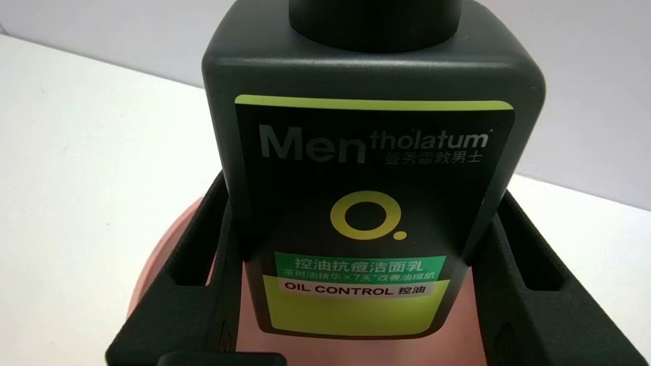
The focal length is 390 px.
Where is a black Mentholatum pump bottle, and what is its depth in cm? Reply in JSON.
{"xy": [374, 82], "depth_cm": 6.6}
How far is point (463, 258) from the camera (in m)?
0.097
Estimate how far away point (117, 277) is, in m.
0.240
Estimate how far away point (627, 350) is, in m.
0.066
